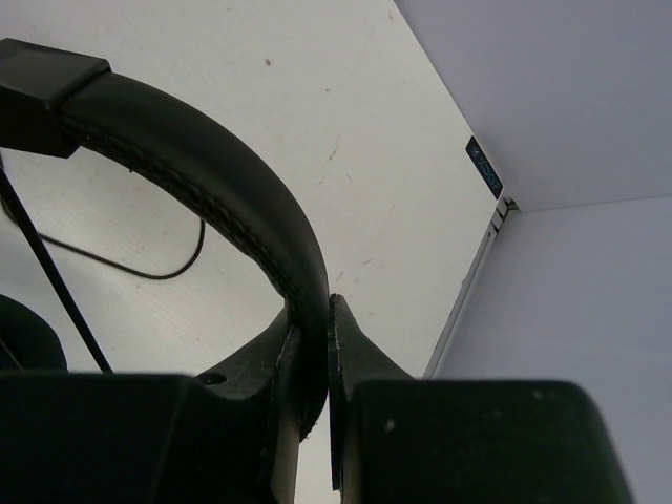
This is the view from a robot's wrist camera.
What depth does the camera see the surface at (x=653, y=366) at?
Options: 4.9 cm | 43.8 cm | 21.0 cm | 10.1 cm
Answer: 43.8 cm
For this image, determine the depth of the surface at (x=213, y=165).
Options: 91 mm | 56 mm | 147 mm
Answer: 91 mm
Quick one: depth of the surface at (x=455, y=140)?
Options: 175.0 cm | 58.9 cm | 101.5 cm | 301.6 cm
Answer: 58.9 cm
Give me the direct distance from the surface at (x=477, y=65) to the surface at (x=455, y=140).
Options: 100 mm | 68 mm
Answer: 100 mm
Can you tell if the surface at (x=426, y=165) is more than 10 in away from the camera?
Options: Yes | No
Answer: Yes
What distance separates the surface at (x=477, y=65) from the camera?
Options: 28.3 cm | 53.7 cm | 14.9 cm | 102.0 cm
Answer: 53.7 cm
